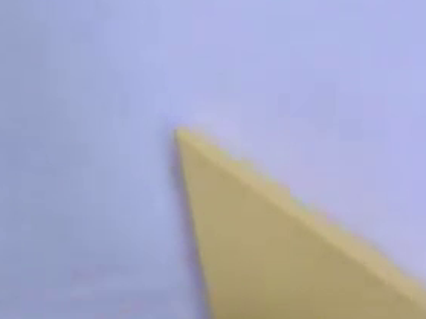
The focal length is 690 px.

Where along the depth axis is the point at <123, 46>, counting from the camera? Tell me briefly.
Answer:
14.7 cm, roughly.
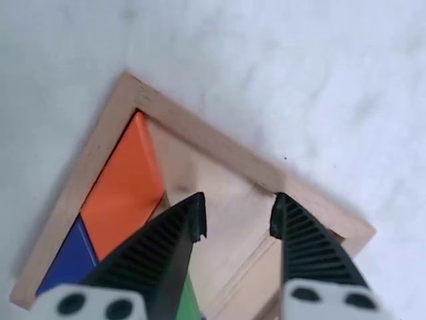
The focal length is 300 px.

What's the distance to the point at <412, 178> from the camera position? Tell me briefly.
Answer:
Somewhere near 13.1 cm.
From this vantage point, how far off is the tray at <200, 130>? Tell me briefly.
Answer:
12.0 cm, roughly.
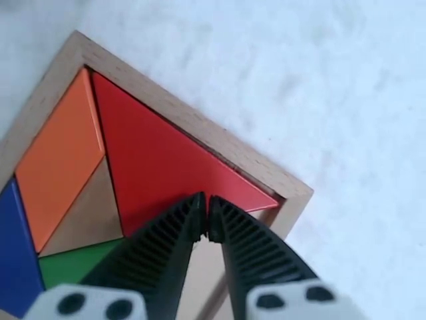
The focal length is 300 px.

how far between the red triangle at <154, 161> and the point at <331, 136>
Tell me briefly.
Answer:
Around 8.7 cm, point to point.
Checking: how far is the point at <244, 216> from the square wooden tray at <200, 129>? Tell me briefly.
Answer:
roughly 4.4 cm
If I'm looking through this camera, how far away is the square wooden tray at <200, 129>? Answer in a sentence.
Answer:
It's 13.2 cm away.
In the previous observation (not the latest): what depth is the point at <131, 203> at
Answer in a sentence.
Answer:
Its depth is about 13.0 cm.
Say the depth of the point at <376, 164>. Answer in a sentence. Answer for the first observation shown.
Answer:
The depth is 12.7 cm.
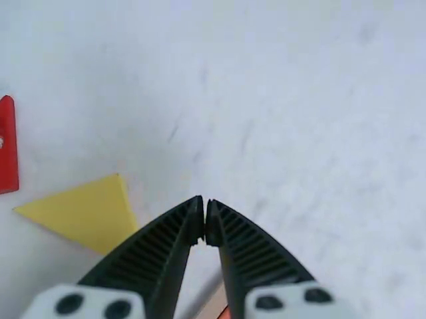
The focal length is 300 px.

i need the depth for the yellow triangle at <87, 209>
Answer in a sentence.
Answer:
The yellow triangle at <87, 209> sits about 19.6 cm away.
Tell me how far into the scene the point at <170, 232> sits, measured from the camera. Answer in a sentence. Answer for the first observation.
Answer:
The point at <170, 232> sits about 14.5 cm away.
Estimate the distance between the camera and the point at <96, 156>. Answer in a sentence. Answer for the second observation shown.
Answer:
The point at <96, 156> sits about 12.3 cm away.
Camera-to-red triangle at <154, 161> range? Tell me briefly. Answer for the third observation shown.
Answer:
Depth: 13.1 cm.
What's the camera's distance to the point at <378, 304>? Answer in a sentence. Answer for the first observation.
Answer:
That's 12.3 cm.
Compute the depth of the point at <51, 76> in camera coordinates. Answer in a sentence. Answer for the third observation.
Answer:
That's 12.4 cm.
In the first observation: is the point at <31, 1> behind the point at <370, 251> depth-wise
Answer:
Yes
